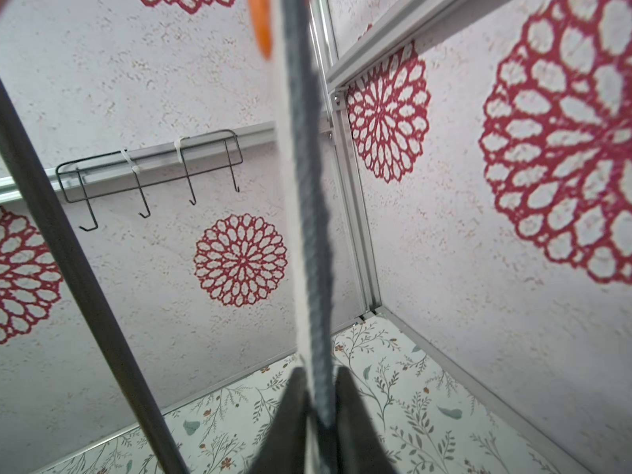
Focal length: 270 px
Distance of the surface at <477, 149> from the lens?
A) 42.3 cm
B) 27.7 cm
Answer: B
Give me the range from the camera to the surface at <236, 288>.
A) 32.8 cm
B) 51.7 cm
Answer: B
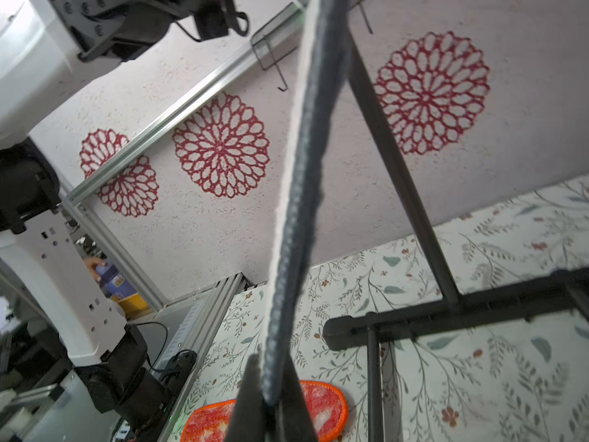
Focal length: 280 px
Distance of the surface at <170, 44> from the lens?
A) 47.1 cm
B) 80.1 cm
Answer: A
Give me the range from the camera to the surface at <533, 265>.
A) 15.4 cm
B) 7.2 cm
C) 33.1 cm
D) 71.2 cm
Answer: C
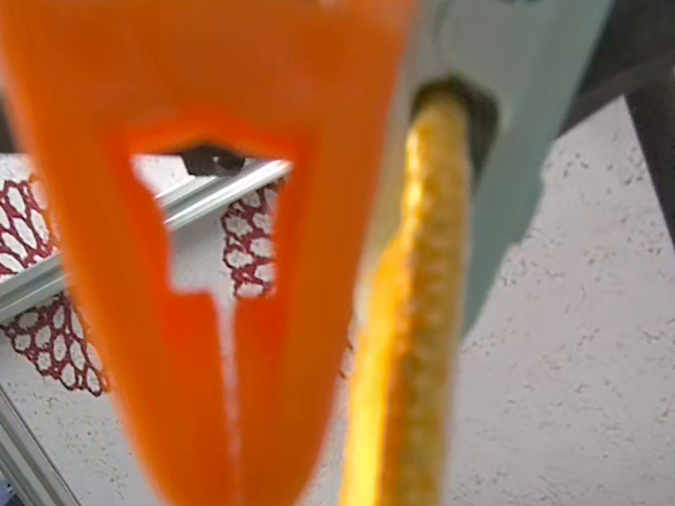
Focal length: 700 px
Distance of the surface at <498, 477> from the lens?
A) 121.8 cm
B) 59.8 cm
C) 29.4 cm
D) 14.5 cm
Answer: B
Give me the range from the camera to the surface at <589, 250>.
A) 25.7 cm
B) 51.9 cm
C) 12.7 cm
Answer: B
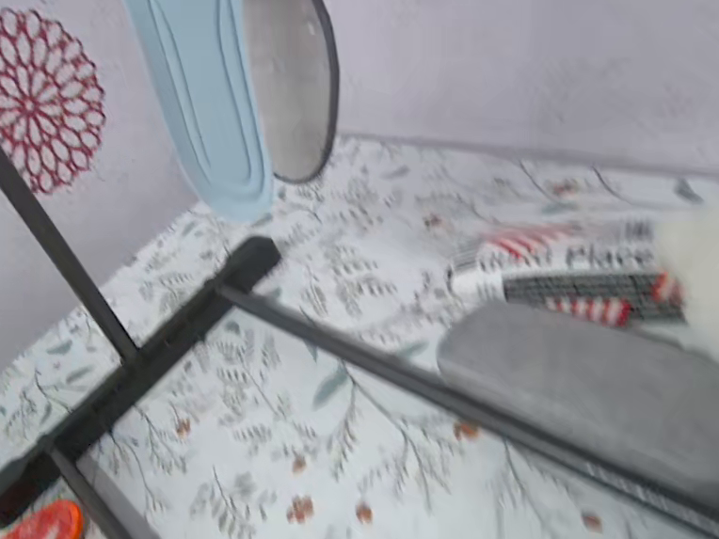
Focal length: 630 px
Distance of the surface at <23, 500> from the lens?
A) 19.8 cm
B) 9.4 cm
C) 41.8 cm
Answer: C
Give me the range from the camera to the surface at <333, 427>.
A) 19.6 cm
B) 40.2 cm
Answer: B
